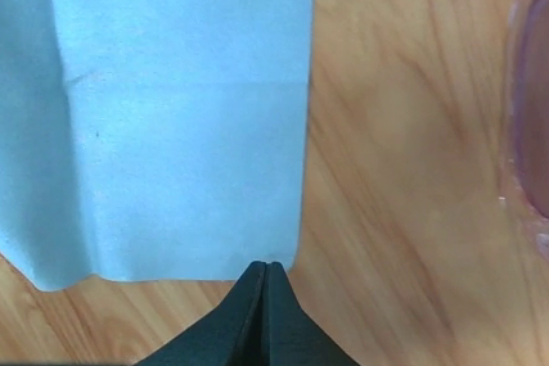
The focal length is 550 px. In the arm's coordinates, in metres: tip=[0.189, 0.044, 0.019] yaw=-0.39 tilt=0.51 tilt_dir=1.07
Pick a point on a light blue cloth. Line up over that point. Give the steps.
Light blue cloth: pixel (58, 90)
Where the gripper would land: (264, 260)
Gap right in the picture: about -0.050 m
Gap up in the picture: about 0.049 m
Picture right, in the arm's axes = (cos(yaw), sin(yaw)) = (cos(-0.39), sin(-0.39)) = (0.925, -0.380)
Picture up, in the arm's axes = (-sin(yaw), cos(yaw)) = (0.380, 0.925)
Move = gap right * picture right + gap up * picture up = -0.050 * (0.925, -0.380) + 0.049 * (0.380, 0.925) = (-0.028, 0.064) m
Target = tip + move = (0.189, 0.044) + (-0.028, 0.064) = (0.161, 0.108) m
Distance to move = sqrt((-0.028)^2 + 0.064^2) = 0.070 m
Lined up before moving (within 0.02 m)? 0.070 >= 0.02, so no
